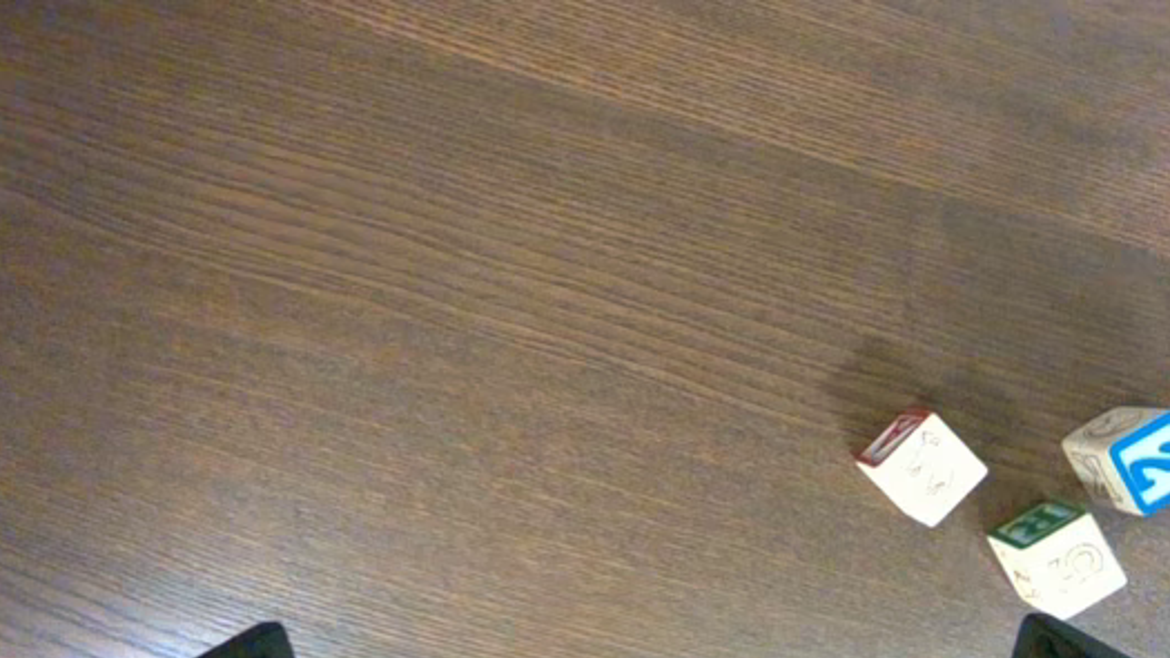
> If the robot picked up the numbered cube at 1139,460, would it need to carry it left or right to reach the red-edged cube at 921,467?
left
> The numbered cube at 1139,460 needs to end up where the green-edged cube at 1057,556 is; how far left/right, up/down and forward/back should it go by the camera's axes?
30 mm left; 35 mm down; 2 mm forward
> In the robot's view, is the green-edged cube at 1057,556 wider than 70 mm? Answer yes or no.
no
